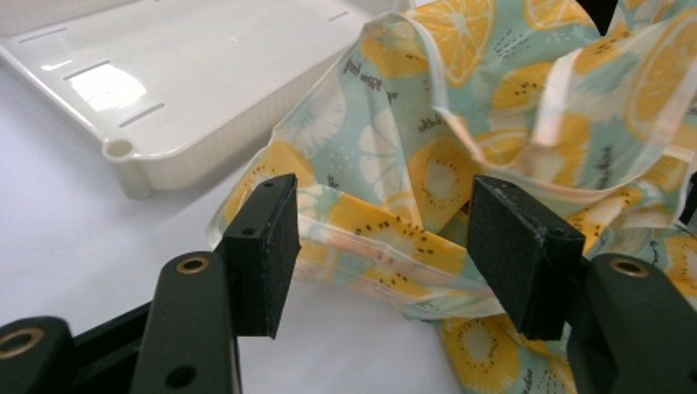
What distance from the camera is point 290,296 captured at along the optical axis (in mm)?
204

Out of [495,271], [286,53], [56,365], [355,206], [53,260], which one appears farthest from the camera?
[286,53]

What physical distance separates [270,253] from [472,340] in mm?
163

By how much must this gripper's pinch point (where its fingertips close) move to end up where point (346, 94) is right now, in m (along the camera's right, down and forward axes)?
(-0.011, -0.051, 0.060)

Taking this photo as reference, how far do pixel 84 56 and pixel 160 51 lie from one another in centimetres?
5.4

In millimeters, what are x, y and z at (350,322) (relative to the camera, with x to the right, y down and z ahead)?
(1, 71, 202)

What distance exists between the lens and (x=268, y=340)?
18.9 cm

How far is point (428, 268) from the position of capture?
0.152 m

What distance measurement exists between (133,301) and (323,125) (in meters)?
0.136

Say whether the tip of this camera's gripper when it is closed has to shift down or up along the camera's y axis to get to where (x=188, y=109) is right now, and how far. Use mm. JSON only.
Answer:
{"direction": "up", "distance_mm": 68}

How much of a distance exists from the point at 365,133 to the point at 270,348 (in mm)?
122

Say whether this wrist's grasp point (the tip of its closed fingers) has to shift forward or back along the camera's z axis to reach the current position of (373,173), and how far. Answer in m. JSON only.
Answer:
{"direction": "forward", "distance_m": 0.060}

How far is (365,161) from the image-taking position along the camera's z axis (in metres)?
0.171

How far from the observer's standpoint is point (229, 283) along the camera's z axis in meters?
0.073

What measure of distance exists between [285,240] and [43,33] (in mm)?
329

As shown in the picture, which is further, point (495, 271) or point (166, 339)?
point (495, 271)

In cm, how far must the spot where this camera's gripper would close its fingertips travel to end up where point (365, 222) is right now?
4.4

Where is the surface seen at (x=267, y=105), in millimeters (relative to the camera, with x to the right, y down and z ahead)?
(-56, -63, 246)

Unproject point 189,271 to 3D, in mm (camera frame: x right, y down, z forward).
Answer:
(-31, 15, 69)

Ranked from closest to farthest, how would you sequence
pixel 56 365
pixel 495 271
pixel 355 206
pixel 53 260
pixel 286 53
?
pixel 56 365 < pixel 495 271 < pixel 355 206 < pixel 53 260 < pixel 286 53

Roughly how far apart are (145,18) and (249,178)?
0.251 m

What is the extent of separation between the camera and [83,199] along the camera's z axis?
0.213 metres

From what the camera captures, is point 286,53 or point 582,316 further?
point 286,53

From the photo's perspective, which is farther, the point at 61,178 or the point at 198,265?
the point at 61,178

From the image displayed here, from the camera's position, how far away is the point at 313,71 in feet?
0.891

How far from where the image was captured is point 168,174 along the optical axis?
0.686 ft

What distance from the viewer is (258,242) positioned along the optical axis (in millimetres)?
74
